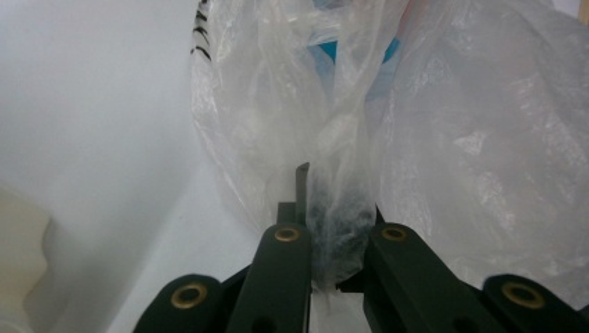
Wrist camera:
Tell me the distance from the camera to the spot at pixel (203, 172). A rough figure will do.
about 14 cm
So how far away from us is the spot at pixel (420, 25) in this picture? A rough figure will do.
about 17 cm
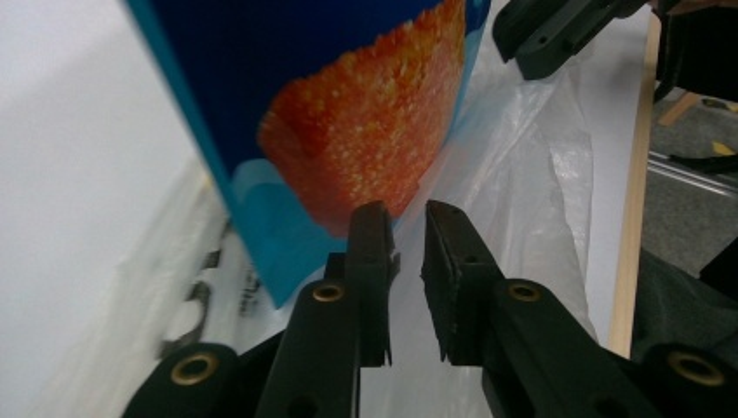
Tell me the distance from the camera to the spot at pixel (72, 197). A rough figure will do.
about 18 cm
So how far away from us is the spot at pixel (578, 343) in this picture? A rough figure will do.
about 6 cm
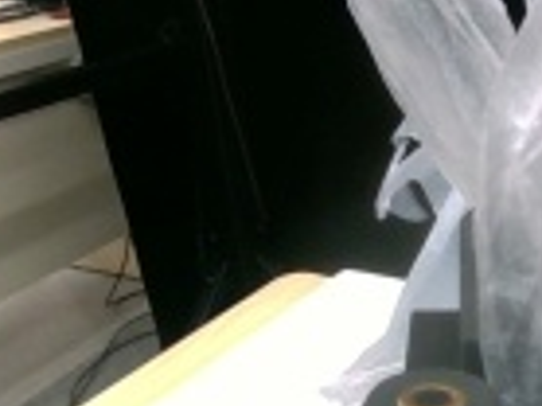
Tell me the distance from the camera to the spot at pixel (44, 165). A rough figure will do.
about 192 cm
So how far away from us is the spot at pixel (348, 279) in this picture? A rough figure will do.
about 74 cm
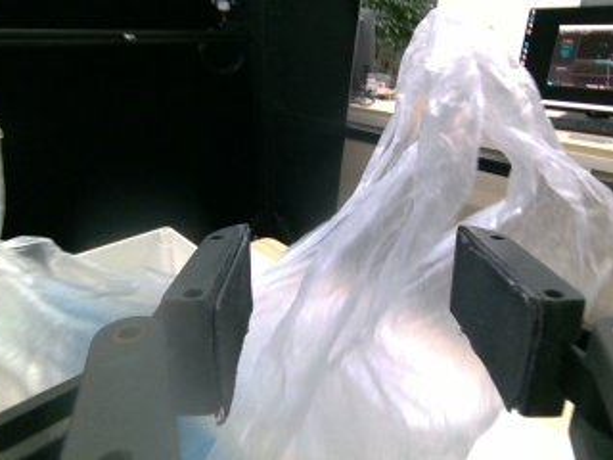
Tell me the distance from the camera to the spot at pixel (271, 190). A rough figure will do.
about 184 cm
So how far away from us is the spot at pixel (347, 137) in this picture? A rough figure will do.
about 146 cm
